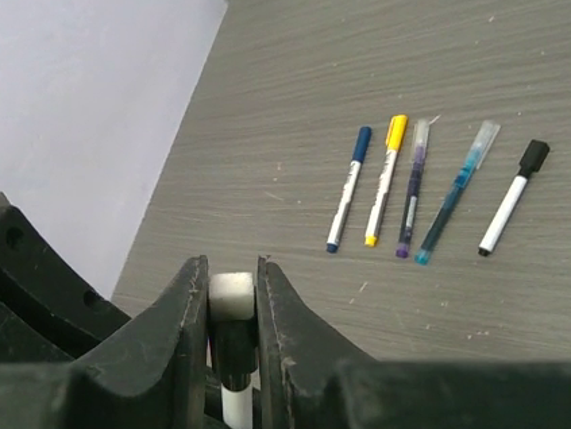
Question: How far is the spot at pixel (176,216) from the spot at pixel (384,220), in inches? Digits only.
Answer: 12.2

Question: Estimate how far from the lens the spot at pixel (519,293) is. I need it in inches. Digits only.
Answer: 16.0

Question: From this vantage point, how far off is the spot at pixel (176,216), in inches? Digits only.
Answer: 27.7

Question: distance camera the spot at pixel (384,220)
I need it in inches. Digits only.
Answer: 19.9

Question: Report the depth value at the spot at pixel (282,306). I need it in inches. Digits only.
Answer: 4.2

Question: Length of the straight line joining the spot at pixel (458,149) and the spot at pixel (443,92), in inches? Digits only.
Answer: 2.8

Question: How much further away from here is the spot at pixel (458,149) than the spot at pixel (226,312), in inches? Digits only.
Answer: 14.3

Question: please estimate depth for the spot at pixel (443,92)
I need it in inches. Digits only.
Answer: 20.7

